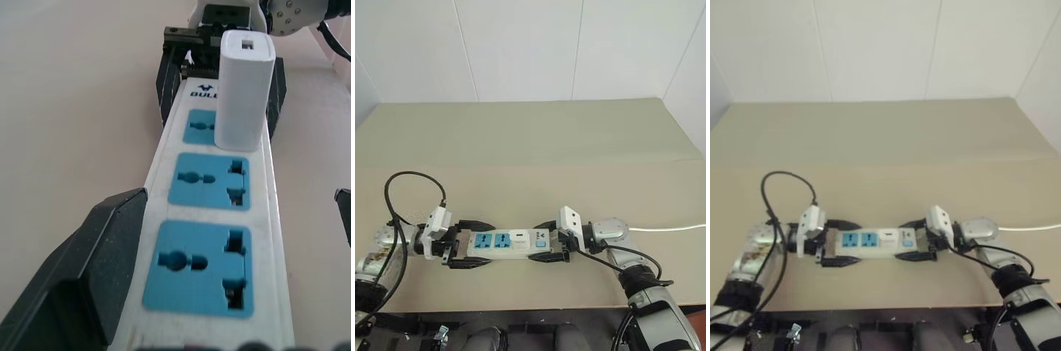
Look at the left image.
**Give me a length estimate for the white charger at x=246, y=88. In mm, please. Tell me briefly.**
Taking its longest dimension, the white charger at x=246, y=88 measures about 58 mm.

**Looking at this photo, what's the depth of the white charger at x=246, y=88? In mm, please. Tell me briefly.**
Measured from the camera, the white charger at x=246, y=88 is 125 mm away.

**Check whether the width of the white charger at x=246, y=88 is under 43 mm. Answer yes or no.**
Yes.

